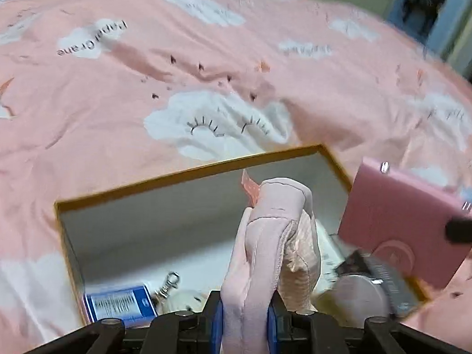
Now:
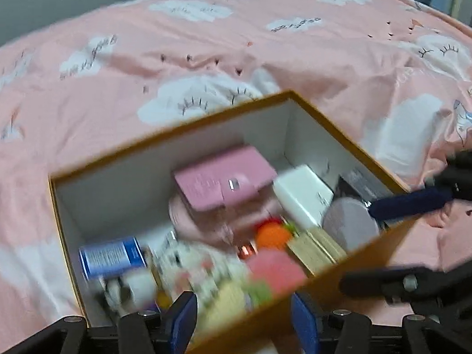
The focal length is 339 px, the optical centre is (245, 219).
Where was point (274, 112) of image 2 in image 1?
[299, 163]
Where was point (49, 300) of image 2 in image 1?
[36, 327]
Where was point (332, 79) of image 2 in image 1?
[349, 131]
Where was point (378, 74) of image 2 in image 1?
[393, 134]
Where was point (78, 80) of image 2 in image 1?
[78, 62]
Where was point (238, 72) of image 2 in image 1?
[252, 97]
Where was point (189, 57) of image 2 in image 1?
[201, 66]
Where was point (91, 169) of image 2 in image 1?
[105, 198]
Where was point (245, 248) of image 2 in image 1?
hidden
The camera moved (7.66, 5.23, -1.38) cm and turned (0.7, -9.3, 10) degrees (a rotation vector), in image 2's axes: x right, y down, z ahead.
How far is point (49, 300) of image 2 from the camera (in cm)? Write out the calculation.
In image 1: (36, 327)
Lens distortion: too large to triangulate
Estimated depth ~ 32.1 cm
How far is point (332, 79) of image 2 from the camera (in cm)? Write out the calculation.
In image 1: (349, 131)
Lens distortion: too large to triangulate
Estimated depth ~ 46.8 cm
